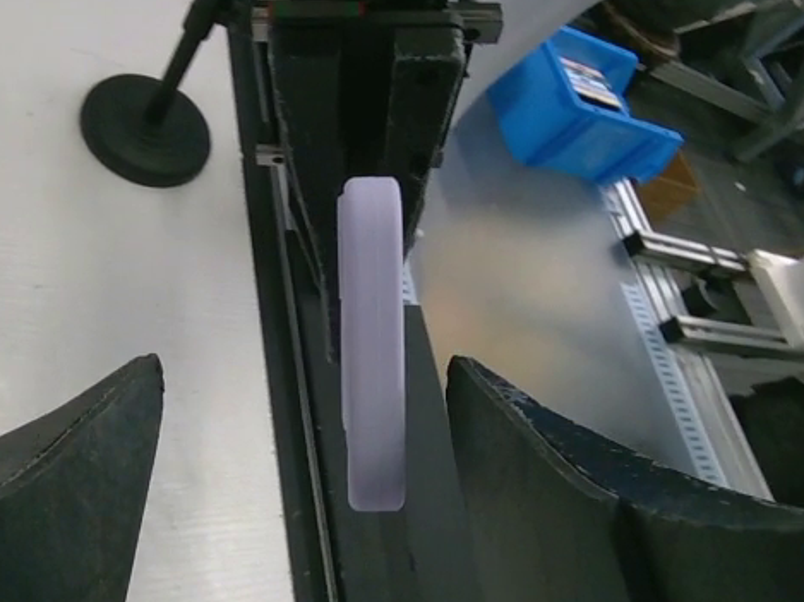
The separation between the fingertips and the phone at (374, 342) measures 2 centimetres.
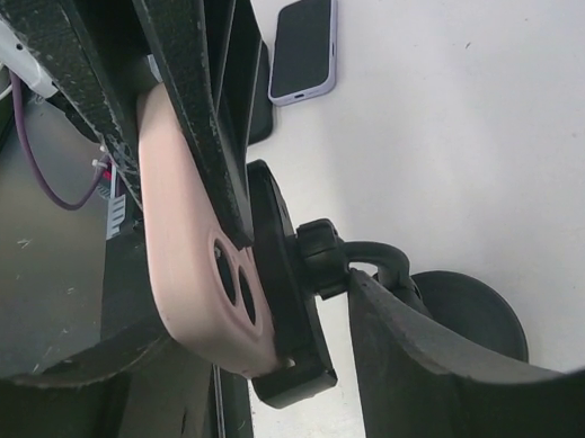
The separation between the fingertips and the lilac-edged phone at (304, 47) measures 40 centimetres.
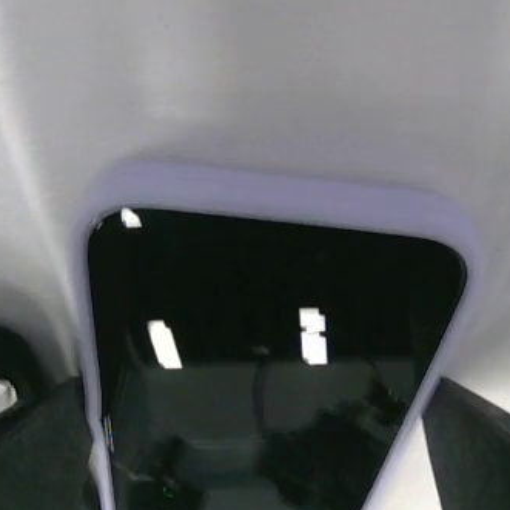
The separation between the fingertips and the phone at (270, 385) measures 2 centimetres.
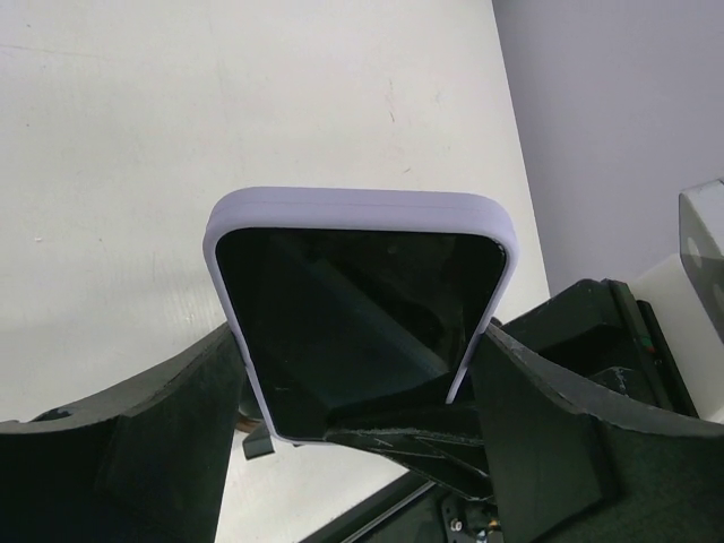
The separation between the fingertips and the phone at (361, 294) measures 3 centimetres.
